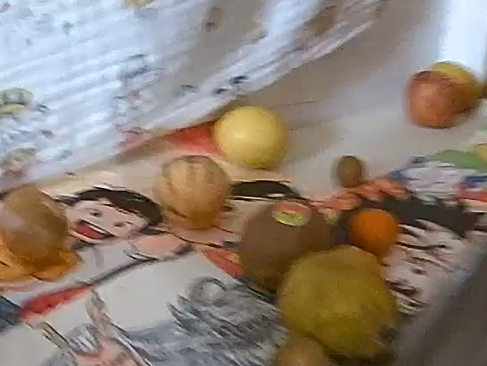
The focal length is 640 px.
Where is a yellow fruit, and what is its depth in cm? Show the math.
Pixel: (250, 137)
Edge pixels: (214, 137), (287, 137)
Size in pixels = 287 − 214 = 73 px
True size ≈ 6.2 cm
Depth = focal length × true size ÷ size in pixels = 640 × 6.2 ÷ 73 = 54.4 cm
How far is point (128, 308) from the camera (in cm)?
35.6
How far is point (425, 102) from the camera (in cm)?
64.9
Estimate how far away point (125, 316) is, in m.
0.351
